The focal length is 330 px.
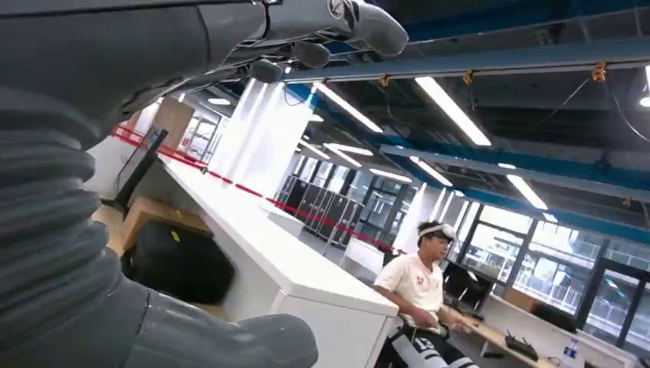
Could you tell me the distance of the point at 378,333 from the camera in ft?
1.55
